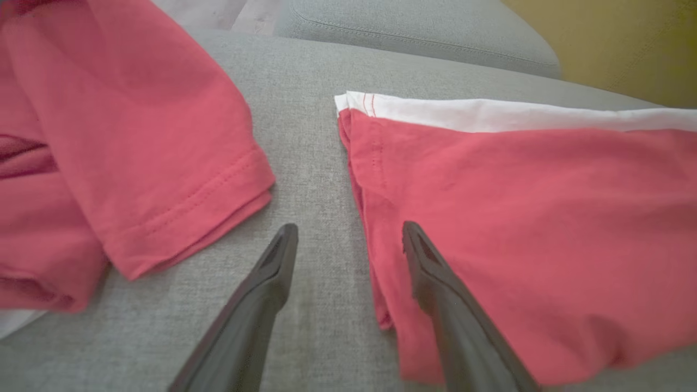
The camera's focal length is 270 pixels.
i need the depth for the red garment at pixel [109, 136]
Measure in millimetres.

About 105 mm.

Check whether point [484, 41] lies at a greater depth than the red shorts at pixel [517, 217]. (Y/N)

Y.

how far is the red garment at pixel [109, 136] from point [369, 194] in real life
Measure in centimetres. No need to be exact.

11 cm or so.

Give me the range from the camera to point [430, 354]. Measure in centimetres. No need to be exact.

Around 9 cm.

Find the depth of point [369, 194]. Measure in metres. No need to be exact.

I'd estimate 0.12 m.

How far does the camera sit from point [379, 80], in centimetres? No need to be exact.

Point [379, 80] sits about 22 cm away.

